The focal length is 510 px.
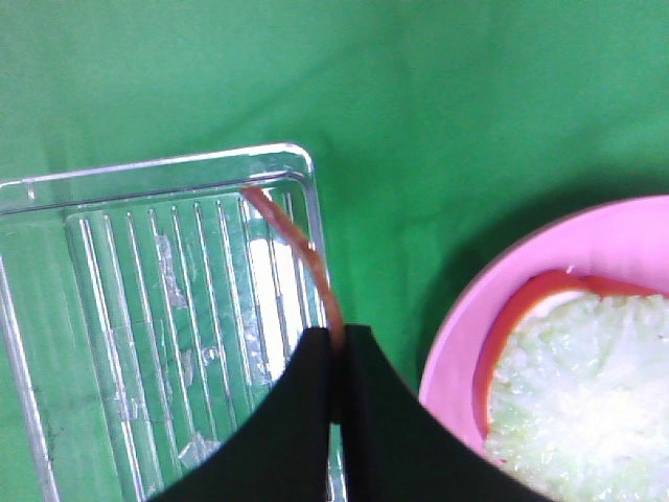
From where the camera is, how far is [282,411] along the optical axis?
8.2 centimetres

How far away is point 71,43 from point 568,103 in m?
0.228

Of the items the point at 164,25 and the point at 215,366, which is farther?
the point at 215,366

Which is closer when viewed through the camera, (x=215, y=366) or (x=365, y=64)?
(x=365, y=64)

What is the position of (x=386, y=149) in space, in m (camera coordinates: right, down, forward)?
(0.025, -0.037, 0.242)

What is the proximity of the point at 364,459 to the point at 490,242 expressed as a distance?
0.193 m

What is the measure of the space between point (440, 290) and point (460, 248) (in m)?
0.023

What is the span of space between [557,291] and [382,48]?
0.440ft

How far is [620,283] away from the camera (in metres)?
0.240

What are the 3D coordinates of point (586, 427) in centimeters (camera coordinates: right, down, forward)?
(11.5, 9.0, 23.6)

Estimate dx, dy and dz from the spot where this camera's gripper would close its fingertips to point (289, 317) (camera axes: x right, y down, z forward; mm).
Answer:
(-22, 13, 135)

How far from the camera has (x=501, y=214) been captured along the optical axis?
0.802 feet

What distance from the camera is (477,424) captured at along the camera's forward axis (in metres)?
0.251

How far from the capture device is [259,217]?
0.248 m

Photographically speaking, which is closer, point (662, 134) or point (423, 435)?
point (423, 435)

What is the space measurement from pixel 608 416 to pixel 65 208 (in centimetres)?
27.0

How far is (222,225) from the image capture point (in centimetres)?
24.9

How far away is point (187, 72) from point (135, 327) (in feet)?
0.417

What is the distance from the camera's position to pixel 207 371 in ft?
0.859

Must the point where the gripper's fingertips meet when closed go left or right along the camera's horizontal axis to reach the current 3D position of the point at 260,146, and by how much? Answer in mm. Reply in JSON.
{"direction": "left", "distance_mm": 34}

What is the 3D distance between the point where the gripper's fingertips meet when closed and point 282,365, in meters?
0.146

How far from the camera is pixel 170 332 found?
10.20 inches

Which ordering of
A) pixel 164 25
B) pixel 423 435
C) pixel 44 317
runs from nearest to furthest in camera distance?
pixel 423 435, pixel 164 25, pixel 44 317

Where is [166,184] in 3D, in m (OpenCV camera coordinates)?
(-0.079, -0.021, 0.247)

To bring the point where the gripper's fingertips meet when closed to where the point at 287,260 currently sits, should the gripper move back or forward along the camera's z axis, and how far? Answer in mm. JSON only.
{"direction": "forward", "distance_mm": 131}

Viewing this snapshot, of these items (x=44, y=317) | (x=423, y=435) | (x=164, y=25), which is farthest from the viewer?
(x=44, y=317)

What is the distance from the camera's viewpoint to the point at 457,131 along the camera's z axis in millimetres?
239
